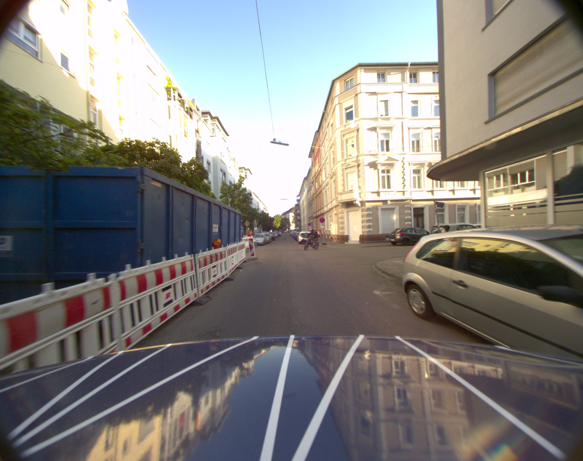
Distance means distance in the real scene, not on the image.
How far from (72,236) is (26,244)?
712 mm

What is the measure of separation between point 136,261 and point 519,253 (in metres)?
4.67

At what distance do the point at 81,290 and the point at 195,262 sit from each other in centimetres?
193

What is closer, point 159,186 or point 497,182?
point 159,186

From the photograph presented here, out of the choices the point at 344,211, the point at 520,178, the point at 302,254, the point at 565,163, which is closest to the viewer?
the point at 565,163

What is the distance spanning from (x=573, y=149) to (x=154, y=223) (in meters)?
8.17

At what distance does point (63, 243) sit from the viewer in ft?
9.64

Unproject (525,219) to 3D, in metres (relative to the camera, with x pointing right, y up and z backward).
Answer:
(5.71, 0.33, -5.02)

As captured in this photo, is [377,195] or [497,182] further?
[377,195]

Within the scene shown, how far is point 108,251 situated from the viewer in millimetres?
2958

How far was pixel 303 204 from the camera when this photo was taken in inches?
2799

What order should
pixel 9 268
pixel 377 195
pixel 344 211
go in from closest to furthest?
pixel 9 268
pixel 377 195
pixel 344 211

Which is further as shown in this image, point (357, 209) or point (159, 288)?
point (357, 209)

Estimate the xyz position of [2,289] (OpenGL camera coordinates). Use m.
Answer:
(-4.08, -0.79, -2.88)

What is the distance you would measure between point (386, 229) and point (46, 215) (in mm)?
21157

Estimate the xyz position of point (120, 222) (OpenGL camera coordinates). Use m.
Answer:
(-2.51, 0.14, -2.98)

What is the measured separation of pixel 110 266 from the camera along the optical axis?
296cm

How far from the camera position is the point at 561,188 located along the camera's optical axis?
4.41 m

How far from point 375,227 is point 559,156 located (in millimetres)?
14613

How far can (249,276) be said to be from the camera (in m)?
7.68

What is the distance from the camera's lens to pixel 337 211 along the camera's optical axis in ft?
74.5

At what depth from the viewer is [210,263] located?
5.50 m

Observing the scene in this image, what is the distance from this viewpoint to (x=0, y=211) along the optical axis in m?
2.89
